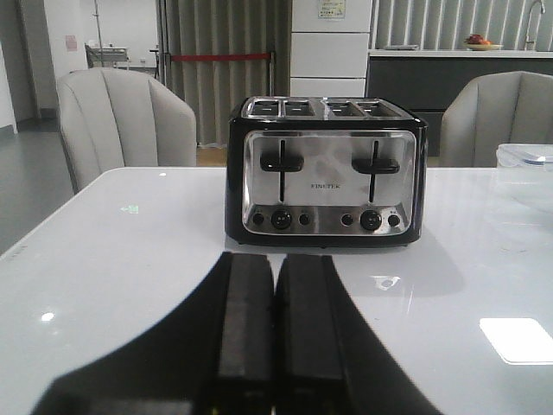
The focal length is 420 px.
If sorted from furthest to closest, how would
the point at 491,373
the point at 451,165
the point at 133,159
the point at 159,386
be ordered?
the point at 451,165
the point at 133,159
the point at 491,373
the point at 159,386

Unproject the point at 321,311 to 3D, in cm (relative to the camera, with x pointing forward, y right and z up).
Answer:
(9.0, 0.9, -2.6)

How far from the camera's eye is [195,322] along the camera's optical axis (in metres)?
0.083

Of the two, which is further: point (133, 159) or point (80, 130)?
point (133, 159)

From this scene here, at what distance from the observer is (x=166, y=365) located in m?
0.068

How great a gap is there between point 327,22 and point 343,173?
9.575 feet

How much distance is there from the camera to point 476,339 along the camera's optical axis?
1.325 feet

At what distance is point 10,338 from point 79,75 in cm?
121.4

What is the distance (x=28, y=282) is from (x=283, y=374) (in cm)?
51.5

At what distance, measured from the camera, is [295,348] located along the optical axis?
7.7cm

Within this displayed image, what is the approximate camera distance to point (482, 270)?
0.526m

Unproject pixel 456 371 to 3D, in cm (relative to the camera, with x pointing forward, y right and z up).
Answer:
(36.4, 15.3, -15.6)

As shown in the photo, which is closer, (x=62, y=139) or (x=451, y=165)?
(x=62, y=139)

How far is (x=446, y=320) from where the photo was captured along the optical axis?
431mm

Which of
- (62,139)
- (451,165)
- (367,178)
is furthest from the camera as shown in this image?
(451,165)

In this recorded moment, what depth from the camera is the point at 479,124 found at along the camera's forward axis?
1662 mm

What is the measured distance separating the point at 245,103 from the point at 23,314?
1.312 feet

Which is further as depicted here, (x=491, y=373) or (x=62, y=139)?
(x=62, y=139)

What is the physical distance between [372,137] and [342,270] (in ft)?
0.544

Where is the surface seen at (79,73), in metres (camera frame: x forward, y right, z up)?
(1.440, -0.668, 0.388)

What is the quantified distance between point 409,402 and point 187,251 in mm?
521

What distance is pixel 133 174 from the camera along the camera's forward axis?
2.904 ft

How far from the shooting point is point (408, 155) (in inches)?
20.55
